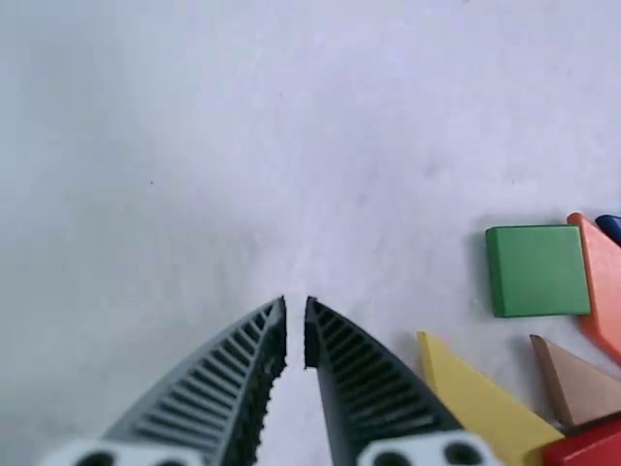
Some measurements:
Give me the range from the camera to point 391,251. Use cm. Approx. 16.8 cm.
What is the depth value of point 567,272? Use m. Approx. 0.170 m.
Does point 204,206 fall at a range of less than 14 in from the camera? Yes.
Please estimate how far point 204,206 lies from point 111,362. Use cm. Approx. 6.4 cm.
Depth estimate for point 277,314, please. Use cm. Approx. 11.8 cm.
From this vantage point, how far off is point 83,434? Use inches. Approx. 5.9 in.
